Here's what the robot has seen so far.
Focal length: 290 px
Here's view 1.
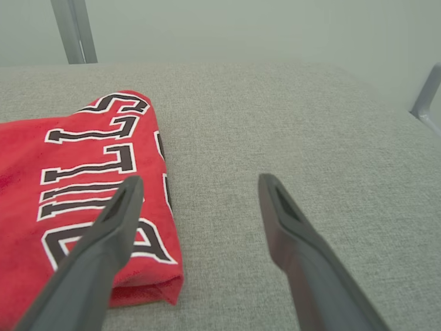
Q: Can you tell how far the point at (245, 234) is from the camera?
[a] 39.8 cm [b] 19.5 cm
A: b
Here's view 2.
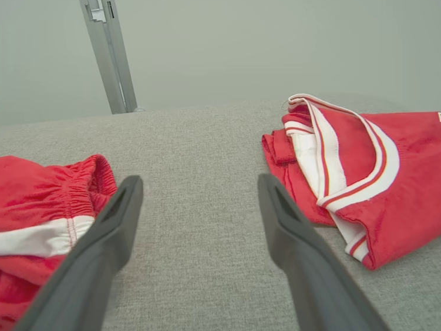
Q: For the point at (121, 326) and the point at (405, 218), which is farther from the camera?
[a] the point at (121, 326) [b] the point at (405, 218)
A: b
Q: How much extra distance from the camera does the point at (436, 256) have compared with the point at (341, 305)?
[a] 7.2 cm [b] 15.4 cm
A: b
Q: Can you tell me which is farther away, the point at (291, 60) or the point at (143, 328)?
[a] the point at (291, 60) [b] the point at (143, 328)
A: a
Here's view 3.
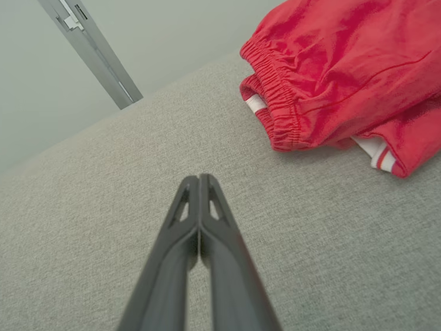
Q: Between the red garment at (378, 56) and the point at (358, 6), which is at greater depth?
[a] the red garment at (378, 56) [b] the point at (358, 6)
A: b
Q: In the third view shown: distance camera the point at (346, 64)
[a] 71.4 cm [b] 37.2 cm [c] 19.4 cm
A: c
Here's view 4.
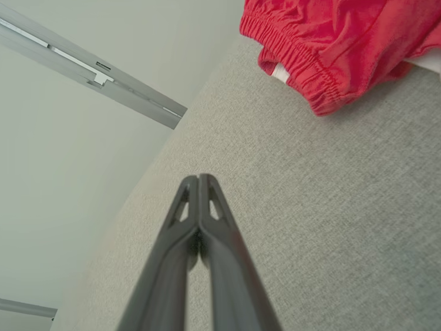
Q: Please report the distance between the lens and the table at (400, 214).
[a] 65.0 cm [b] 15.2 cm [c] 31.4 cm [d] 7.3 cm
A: b
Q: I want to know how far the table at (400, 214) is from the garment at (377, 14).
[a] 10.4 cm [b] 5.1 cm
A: a
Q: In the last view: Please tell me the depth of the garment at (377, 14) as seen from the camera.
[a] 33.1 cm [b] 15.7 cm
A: b
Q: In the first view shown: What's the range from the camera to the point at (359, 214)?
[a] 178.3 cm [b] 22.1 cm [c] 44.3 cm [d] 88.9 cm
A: b
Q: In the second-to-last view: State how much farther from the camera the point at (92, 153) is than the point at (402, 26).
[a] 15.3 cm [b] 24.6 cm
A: a
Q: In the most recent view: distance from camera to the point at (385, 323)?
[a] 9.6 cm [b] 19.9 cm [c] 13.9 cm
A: c
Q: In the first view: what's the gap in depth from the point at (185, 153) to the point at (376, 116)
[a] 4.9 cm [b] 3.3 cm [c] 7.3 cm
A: c
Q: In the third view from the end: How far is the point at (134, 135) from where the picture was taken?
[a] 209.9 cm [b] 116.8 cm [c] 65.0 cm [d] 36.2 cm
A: d
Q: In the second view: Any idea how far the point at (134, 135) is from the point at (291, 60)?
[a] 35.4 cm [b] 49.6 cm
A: b
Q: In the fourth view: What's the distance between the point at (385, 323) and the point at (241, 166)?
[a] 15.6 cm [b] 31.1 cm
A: a
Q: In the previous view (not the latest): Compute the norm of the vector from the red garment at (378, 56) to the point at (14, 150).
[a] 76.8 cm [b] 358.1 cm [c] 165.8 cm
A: a
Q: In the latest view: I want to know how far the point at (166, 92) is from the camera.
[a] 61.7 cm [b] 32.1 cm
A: a
